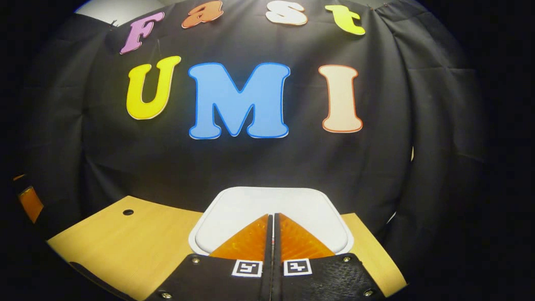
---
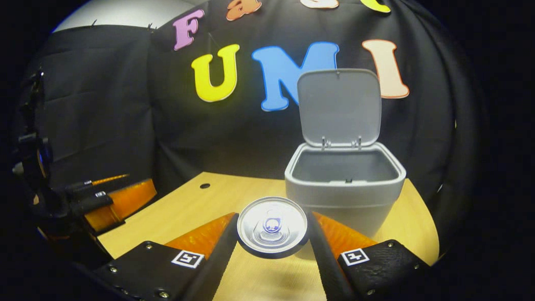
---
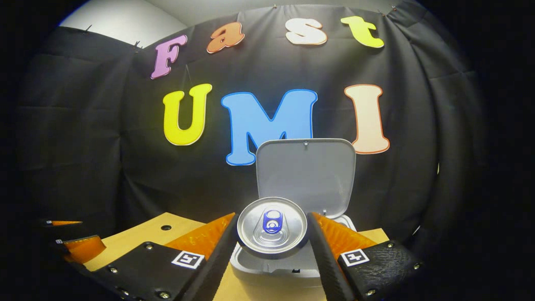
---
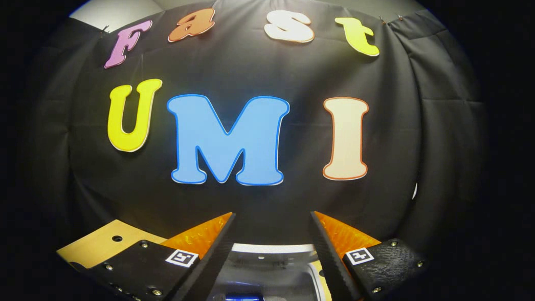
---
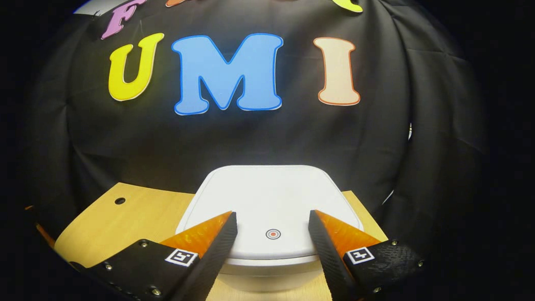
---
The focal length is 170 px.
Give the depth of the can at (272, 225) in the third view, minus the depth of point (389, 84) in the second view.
-31.3 centimeters

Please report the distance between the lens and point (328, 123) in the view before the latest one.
44.9 centimeters

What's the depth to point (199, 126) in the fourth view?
42.6 centimeters

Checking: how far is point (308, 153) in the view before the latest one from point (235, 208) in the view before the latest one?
28.9 centimeters

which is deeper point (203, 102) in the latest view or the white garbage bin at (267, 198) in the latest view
Point (203, 102) in the latest view

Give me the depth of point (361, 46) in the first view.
47.8 centimeters

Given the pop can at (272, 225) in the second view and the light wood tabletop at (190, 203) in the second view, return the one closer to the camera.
The pop can

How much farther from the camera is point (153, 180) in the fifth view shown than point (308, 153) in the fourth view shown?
7.7 centimeters

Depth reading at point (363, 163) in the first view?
56.1 centimeters

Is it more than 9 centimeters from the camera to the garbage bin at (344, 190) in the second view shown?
Yes

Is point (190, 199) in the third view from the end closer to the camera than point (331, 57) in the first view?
No

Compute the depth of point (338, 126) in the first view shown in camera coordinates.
53.6 centimeters

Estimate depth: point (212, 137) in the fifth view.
49.1 centimeters

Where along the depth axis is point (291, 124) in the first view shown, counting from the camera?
53.3 centimeters

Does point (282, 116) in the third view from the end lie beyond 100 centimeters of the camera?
No

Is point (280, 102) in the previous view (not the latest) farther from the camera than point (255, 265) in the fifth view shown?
Yes

